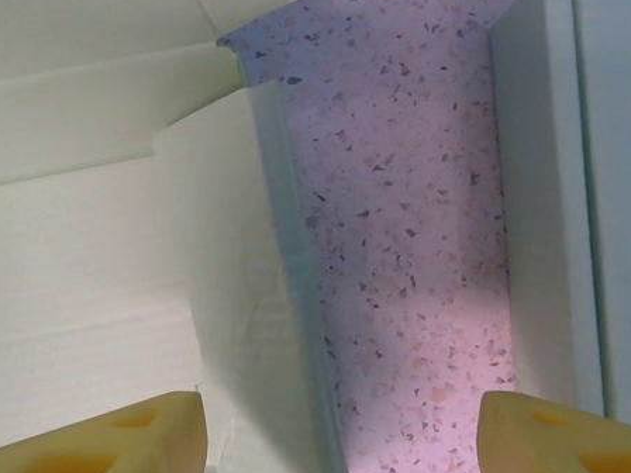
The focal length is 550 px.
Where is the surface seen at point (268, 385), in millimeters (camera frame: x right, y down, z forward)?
(-10, 30, 114)

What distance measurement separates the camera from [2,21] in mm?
91

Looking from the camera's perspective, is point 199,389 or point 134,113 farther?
point 199,389

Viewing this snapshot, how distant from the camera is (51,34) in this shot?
0.097m

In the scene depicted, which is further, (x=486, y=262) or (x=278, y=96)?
(x=486, y=262)

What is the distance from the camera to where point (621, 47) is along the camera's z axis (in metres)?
0.109

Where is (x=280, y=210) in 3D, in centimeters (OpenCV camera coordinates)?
(-0.7, -0.5, 10.7)

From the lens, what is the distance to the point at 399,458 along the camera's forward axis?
6.02 inches

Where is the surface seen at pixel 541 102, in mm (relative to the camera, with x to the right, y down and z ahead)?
(48, -29, 115)

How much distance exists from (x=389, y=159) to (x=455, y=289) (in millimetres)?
40

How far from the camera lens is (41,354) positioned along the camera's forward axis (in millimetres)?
152

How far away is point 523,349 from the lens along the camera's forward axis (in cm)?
14.4

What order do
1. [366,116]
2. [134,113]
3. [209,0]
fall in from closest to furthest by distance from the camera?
[209,0] < [134,113] < [366,116]

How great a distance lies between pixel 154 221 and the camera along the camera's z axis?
0.151 m

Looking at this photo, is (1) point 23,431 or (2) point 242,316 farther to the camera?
(1) point 23,431

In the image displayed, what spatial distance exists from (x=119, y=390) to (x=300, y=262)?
0.076m

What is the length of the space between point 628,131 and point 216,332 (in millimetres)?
98

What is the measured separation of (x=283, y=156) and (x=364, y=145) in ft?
0.156

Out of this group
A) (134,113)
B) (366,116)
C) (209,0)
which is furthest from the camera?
(366,116)

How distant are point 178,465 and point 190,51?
7.7 centimetres

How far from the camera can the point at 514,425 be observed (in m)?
0.076

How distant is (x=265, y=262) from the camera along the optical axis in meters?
0.109
